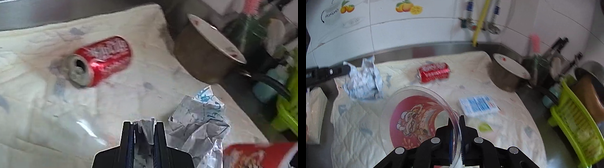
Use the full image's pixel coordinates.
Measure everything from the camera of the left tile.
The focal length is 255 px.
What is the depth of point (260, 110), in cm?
67.4
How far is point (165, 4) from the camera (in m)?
0.719
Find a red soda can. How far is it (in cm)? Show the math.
Position in the image: (100, 59)
Opposite edges: (89, 44), (106, 78)
Span in pixels = √((106 − 89)² + (78 − 44)²) = 38 px
True span ≈ 5.8 cm
Distance from the camera = focal length × true span / span in pixels = 255 × 5.8 / 38 = 38.9 cm
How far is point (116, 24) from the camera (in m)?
0.536
